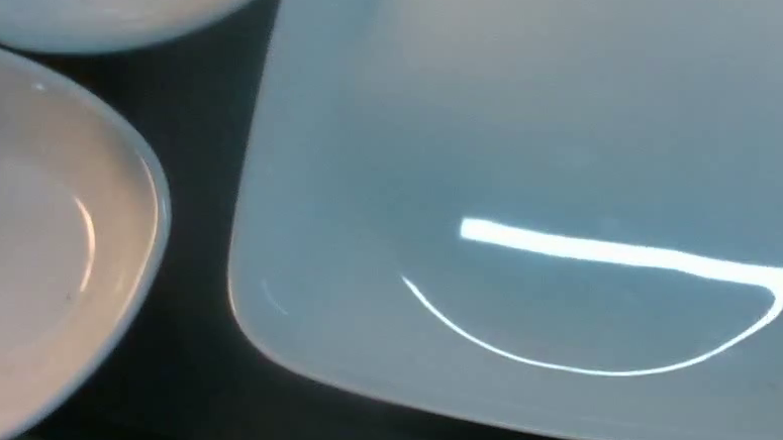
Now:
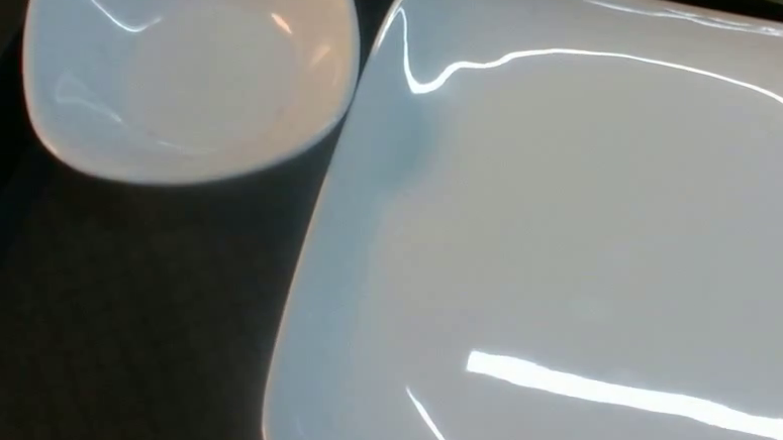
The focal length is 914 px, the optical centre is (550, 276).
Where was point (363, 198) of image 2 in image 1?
[318, 47]
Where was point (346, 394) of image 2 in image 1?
[316, 257]
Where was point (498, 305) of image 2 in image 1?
[471, 157]
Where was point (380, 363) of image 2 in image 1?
[350, 224]
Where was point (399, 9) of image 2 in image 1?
out of view
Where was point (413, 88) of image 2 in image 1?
out of view
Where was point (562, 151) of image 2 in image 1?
out of view
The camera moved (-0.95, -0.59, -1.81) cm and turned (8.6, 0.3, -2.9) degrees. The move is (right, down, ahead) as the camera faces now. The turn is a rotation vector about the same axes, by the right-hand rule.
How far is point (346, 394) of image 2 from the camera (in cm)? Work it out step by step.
Same point in image 1: (316, 257)
Lens distortion: small
With the camera's turn undone = (316, 257) rotated by (-8.6, -0.3, 2.9) degrees = (307, 383)
Parallax in x = 307 - 346 = -39 px
Pixels from centre = 307 - 550 = -243 px
Depth = (focal length · move right - pixels from centre · move ahead) / parallax = (914 · (-0.95) - (-243) · (-1.81)) / (-39) = (-868.3 - 439.83) / (-39) = -1308.13 / (-39) = 33.5 cm
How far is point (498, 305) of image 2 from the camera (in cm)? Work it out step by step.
Same point in image 1: (471, 157)
Lens distortion: small
With the camera's turn undone = (471, 157) rotated by (-8.6, -0.3, 2.9) degrees = (469, 291)
Parallax in x = 469 - 498 = -29 px
Pixels from centre = 469 - 550 = -81 px
Depth = (focal length · move right - pixels from centre · move ahead) / parallax = (914 · (-0.95) - (-81) · (-1.81)) / (-29) = (-868.3 - 146.61) / (-29) = -1014.91 / (-29) = 35.0 cm
